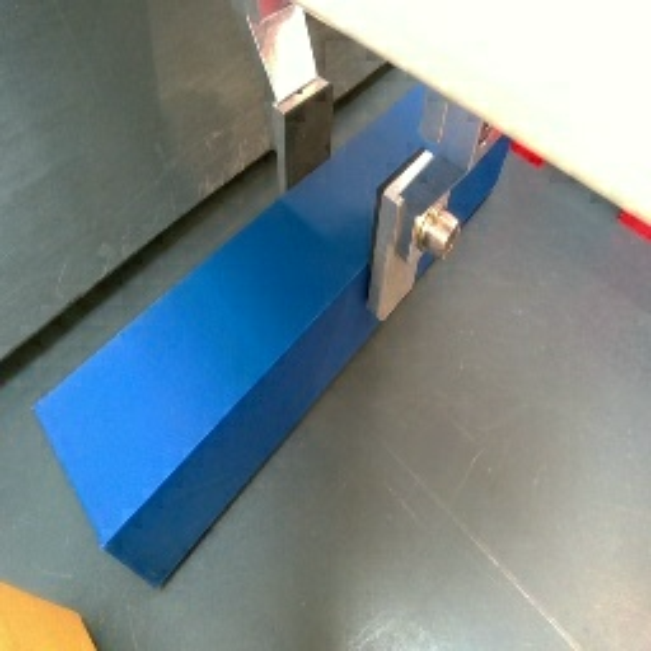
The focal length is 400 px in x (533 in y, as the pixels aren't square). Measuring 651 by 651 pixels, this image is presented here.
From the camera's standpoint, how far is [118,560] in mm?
123

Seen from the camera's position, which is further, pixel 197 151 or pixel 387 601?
pixel 197 151

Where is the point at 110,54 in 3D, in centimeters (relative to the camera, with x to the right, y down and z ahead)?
(-8.4, -8.3, 16.0)

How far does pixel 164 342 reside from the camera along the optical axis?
0.133m

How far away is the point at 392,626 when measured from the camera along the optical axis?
0.117 m

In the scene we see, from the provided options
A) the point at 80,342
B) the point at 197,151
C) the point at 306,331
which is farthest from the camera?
the point at 197,151

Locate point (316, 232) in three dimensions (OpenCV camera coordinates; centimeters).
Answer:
(0.0, -2.9, 15.9)

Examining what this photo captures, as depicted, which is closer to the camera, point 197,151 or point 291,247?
point 291,247

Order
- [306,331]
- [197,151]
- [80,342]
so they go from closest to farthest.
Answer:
[306,331], [80,342], [197,151]

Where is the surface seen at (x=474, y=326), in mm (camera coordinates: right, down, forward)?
(65, 0, 166)

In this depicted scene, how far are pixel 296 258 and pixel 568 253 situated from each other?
13.1 centimetres

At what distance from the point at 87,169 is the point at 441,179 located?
0.444 ft

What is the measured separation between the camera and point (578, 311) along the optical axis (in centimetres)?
17.1

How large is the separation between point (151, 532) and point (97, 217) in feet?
0.318

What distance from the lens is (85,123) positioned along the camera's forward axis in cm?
15.6

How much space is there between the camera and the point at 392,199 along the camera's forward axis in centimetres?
12.9

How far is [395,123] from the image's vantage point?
0.642ft

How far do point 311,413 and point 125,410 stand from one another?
62 mm

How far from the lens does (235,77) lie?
0.625 feet

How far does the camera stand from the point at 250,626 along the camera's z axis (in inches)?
4.57

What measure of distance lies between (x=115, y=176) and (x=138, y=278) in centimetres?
3.3

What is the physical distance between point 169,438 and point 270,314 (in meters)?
0.045
